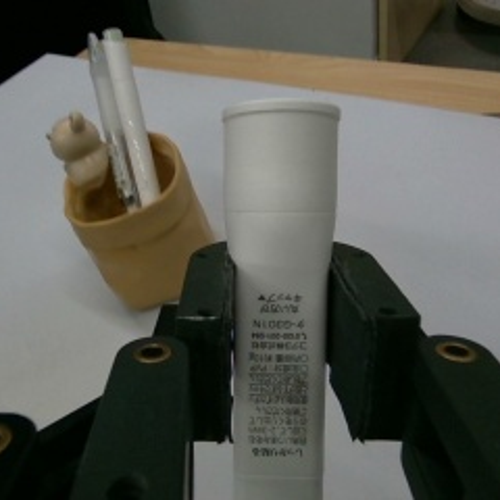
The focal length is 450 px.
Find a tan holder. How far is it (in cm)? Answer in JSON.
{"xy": [142, 242], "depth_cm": 22.8}
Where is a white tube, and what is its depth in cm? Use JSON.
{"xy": [280, 130], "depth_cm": 8.4}
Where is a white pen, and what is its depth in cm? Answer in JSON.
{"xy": [115, 46], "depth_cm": 24.7}
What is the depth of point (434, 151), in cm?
31.6
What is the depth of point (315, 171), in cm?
8.6
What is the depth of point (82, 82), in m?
0.52
